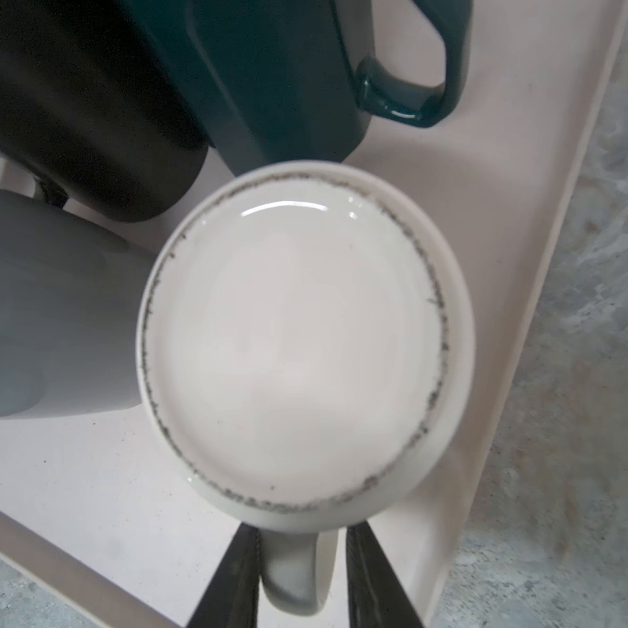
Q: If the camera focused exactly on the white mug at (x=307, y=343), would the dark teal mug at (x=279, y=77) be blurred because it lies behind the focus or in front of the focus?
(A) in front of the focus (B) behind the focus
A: B
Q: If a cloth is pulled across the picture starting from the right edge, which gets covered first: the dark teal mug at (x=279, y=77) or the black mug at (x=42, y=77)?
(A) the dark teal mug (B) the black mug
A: A
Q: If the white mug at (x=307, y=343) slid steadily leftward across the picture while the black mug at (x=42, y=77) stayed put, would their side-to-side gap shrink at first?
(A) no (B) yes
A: B
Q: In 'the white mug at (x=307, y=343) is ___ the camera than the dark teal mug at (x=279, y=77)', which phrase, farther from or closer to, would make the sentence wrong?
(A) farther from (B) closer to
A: A
